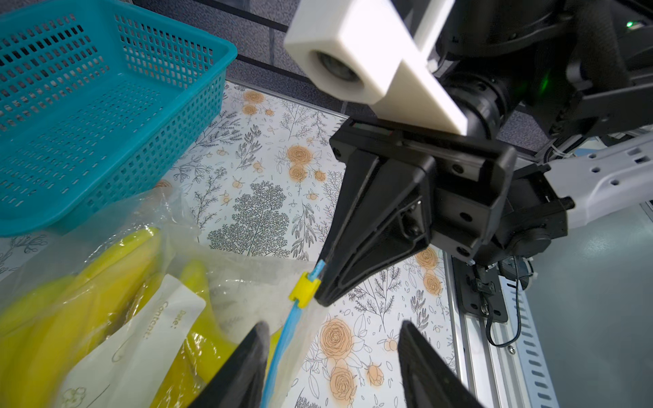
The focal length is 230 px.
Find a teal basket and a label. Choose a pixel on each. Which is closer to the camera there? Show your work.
Teal basket: pixel (112, 75), depth ≈ 41.0 cm
Label: pixel (116, 377), depth ≈ 15.6 cm
Comparison: 15.6 < 41.0
Closer: label
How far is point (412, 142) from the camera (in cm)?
12.5
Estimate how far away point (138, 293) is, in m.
0.196
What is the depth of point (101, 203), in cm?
23.6
